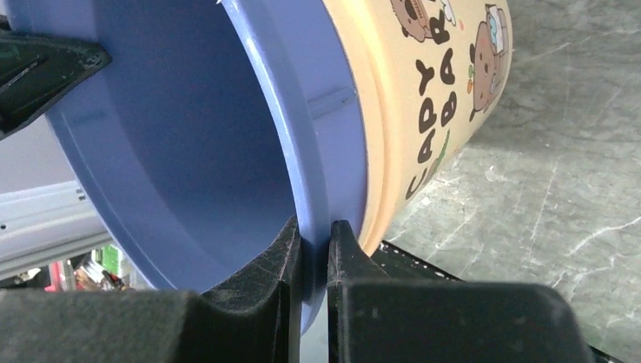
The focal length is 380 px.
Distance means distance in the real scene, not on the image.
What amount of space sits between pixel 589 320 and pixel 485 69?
29.0cm

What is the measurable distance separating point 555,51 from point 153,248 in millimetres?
374

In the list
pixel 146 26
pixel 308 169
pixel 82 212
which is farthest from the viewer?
pixel 82 212

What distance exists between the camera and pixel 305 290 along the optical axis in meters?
0.091

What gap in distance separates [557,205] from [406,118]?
288mm

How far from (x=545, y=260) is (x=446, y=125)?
0.266 m

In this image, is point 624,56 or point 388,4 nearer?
point 388,4

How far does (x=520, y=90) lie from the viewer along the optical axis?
0.352 m

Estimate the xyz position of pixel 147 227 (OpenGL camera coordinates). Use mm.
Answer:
(-125, -34, -277)

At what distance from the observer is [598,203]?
331mm

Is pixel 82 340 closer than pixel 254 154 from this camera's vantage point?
Yes

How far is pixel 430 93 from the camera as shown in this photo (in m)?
0.161

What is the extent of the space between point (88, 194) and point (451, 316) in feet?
0.987

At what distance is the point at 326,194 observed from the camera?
0.122 meters

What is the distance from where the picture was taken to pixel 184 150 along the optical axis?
28.9cm

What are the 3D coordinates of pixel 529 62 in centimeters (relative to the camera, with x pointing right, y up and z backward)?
(19.6, 11.2, -34.3)

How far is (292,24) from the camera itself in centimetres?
11.0

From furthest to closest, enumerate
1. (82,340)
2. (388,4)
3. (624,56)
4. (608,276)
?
(608,276)
(624,56)
(388,4)
(82,340)

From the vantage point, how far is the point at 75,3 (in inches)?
9.02

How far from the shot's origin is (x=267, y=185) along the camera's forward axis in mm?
278

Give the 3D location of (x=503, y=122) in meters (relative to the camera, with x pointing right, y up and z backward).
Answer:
(0.183, 0.059, -0.367)

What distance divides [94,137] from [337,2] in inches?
8.93

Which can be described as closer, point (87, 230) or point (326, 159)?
point (326, 159)
